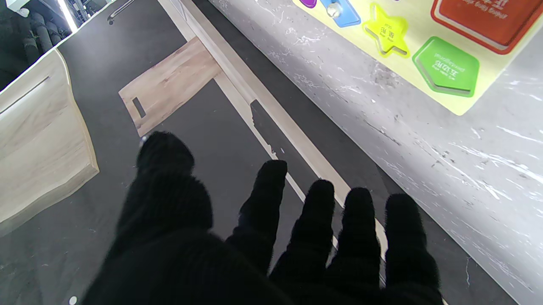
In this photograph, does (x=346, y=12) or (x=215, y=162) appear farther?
(x=215, y=162)

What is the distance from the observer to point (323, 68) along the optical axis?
0.36 meters

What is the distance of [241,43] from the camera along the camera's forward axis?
67.5cm

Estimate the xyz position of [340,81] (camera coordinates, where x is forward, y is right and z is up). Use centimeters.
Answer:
(34.2, 9.8, 10.0)

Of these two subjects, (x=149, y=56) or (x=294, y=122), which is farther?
(x=149, y=56)

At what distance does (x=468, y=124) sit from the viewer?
187mm

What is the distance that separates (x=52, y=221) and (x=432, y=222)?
877mm

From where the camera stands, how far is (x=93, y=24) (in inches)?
32.56

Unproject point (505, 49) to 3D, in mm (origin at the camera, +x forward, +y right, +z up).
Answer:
(123, 126, 54)

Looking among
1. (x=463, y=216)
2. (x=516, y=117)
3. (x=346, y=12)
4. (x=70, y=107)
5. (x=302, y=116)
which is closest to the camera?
(x=516, y=117)

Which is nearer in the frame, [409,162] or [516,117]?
[516,117]

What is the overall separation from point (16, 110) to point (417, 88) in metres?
1.09

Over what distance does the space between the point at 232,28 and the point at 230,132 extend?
33.7cm

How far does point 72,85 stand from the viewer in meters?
0.74

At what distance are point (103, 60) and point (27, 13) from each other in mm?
2678

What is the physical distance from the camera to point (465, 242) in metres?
0.35

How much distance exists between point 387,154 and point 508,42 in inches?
11.05

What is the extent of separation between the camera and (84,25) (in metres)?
0.84

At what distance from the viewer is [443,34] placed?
0.15m

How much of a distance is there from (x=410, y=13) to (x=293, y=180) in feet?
1.34

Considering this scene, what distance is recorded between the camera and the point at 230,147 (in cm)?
59.3

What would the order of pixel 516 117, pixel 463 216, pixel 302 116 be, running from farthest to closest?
pixel 302 116
pixel 463 216
pixel 516 117

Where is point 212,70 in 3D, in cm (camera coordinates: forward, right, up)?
(67.8, -17.9, 23.2)
